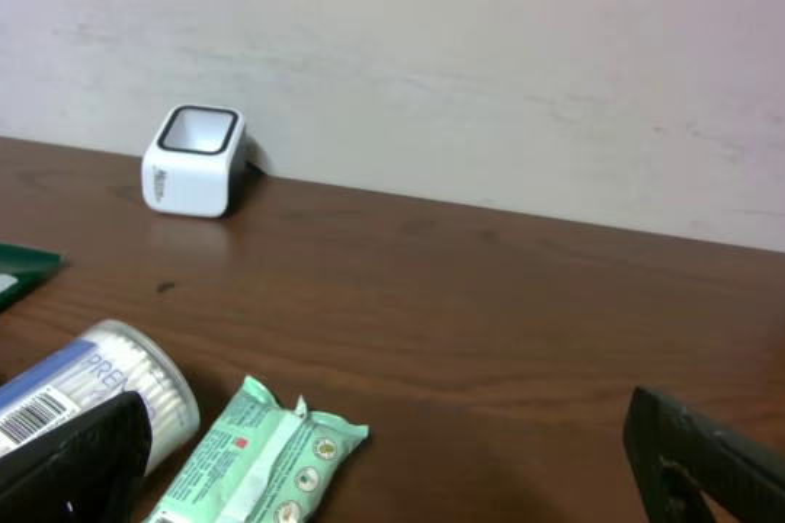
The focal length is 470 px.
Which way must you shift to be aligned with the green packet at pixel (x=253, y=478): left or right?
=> left
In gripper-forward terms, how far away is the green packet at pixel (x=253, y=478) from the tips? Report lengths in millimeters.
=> 92
